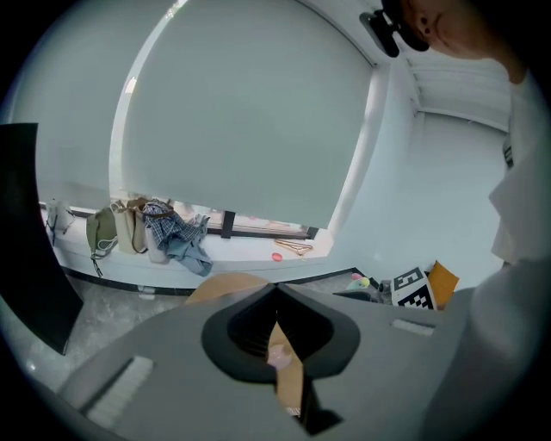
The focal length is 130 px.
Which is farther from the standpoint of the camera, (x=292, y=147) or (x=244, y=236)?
(x=244, y=236)

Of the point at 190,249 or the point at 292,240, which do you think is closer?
the point at 190,249

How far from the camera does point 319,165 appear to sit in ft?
3.14

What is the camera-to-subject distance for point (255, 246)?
100.7cm

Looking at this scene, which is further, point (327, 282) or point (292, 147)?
point (327, 282)

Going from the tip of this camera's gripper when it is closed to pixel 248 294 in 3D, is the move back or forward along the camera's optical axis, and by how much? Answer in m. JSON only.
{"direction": "back", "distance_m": 0.021}

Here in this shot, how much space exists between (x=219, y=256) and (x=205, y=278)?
0.623 ft

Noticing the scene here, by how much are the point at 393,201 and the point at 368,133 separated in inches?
40.69

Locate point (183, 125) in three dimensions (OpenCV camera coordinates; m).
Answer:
(-0.507, -0.524, 0.541)

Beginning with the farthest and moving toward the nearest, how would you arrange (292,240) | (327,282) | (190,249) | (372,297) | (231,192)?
(327,282) → (292,240) → (231,192) → (190,249) → (372,297)

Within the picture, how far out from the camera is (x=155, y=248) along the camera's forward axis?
0.48 meters

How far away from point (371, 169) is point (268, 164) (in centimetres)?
92.4

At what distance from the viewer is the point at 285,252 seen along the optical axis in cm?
106.1

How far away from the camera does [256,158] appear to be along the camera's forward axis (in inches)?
30.83

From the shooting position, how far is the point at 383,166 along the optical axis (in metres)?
1.03

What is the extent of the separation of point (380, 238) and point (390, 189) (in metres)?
0.78

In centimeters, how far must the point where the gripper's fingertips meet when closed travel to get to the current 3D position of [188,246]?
68.4

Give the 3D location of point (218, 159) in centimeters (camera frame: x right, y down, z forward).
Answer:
(-34.0, -35.7, 70.6)

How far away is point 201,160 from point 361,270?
8.293 feet

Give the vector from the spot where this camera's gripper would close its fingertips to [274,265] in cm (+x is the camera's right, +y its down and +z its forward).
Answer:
(-1.2, 30.5, 84.8)

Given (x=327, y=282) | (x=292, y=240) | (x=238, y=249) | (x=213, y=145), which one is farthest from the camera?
(x=327, y=282)

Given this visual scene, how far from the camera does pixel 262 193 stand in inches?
35.31

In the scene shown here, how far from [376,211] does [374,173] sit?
1.684 ft

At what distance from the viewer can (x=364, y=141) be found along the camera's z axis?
951 mm

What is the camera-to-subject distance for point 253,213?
36.89 inches

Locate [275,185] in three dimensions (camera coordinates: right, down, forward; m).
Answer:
(0.009, -0.238, 0.908)

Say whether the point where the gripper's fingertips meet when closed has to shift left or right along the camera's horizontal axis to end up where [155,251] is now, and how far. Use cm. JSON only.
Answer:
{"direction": "left", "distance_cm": 58.4}
